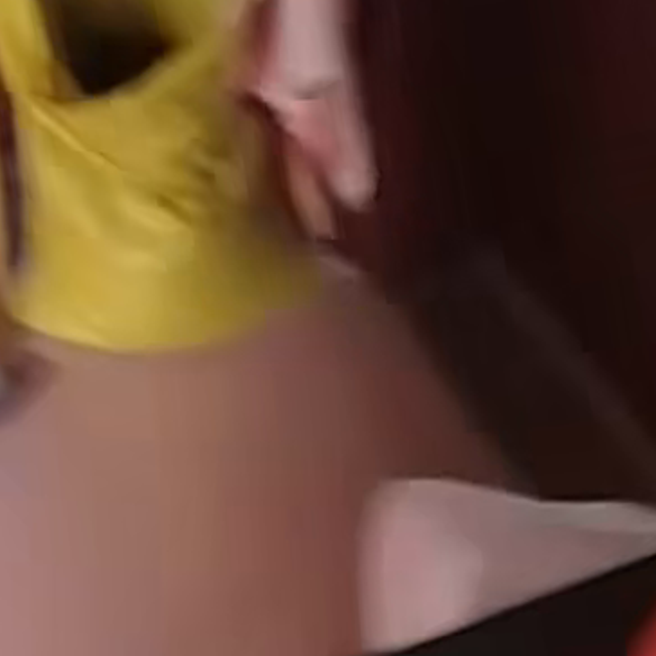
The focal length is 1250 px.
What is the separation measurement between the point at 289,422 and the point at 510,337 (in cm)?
34.7

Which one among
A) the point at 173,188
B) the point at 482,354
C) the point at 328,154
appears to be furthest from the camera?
the point at 482,354

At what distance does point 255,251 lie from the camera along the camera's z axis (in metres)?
1.47

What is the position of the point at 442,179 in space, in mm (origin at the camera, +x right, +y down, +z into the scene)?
(140, -180, 1555)

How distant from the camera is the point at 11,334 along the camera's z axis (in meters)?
1.62

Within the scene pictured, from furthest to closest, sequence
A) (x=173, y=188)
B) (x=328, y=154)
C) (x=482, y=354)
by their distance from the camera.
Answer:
1. (x=482, y=354)
2. (x=328, y=154)
3. (x=173, y=188)

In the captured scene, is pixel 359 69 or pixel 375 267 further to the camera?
pixel 375 267

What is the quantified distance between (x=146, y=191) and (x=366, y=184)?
33.6cm

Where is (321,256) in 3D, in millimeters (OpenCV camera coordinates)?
(-8, -91, 1643)

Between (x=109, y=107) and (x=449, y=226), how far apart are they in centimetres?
51.4

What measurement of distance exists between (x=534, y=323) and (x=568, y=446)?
0.550 ft

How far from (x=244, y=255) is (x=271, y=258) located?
4.0 cm

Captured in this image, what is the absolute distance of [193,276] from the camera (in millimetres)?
1468

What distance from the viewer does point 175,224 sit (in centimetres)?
138.8

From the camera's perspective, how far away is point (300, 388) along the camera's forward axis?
5.148ft

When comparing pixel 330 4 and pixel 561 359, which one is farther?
pixel 561 359

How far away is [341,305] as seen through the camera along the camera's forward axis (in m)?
1.68

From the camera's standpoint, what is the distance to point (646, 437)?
164.4cm

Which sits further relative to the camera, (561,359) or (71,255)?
(561,359)

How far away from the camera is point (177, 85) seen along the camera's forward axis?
120.1cm

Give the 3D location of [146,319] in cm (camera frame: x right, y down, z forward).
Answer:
(-21.9, -0.9, 151.9)

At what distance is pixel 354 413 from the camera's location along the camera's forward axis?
1.53 metres

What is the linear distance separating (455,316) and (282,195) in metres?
0.29
